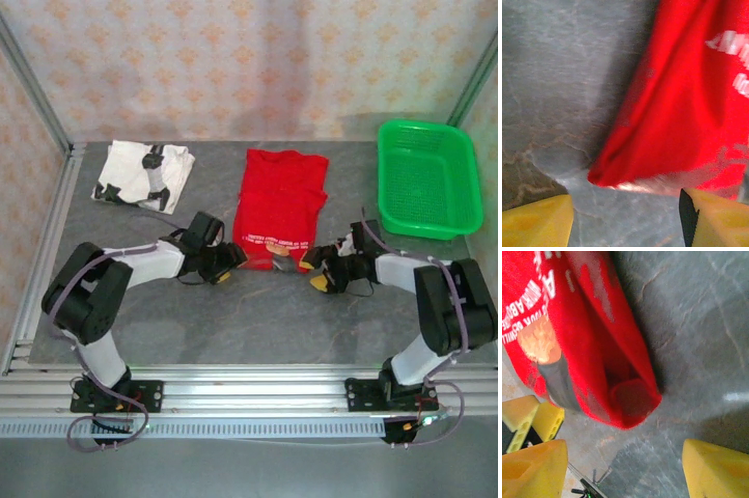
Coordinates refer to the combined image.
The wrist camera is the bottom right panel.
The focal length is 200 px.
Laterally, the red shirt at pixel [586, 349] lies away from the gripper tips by 0.6 in left.
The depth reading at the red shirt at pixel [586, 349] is 3.1 in.
